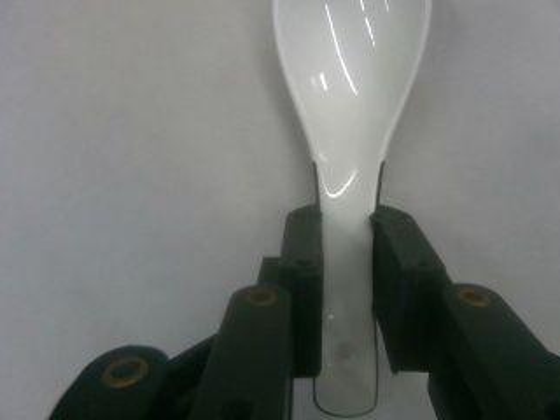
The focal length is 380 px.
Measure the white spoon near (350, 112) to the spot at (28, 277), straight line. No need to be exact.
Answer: roughly 11cm
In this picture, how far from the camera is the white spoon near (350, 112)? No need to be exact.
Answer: roughly 9cm
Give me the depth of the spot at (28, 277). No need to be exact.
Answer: roughly 12cm
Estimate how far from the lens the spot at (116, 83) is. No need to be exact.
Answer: roughly 13cm
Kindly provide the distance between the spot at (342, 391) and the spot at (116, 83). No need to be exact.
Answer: roughly 11cm
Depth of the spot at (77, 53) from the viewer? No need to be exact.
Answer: roughly 13cm
